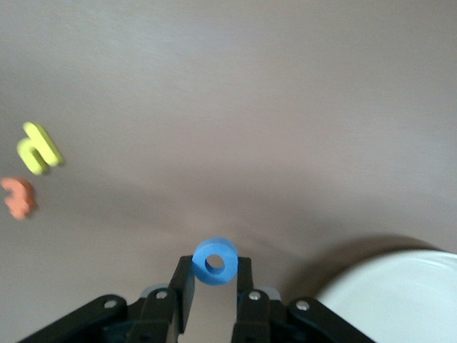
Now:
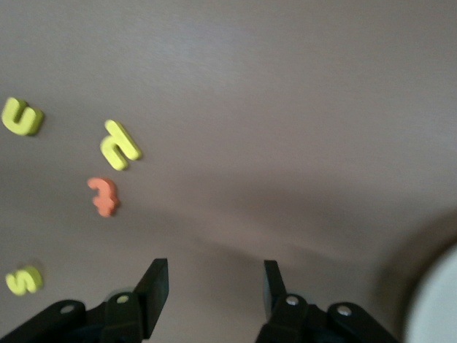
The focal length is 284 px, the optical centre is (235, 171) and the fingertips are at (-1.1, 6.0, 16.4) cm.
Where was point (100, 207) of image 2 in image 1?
[14, 208]
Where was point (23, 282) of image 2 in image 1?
out of view
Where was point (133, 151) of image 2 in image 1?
[53, 157]
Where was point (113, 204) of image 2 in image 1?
[29, 207]
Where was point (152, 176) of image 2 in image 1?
[72, 183]
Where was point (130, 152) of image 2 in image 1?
[50, 157]
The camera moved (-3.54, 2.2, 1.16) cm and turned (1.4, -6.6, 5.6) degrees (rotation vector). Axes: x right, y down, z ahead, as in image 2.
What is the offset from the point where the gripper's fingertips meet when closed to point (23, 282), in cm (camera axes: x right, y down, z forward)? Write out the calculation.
Same point in image 1: out of view, so can't triangulate
Depth by eye ≈ 23.7 cm
Right of the camera ≈ -17.9 cm
Down from the camera ≈ 9.3 cm
Offset = (right, down, depth) - fingertips = (-17.9, 9.3, 23.7) - (-1.1, 6.0, 16.4) = (-16.8, 3.3, 7.3) cm
Between the fingers? no
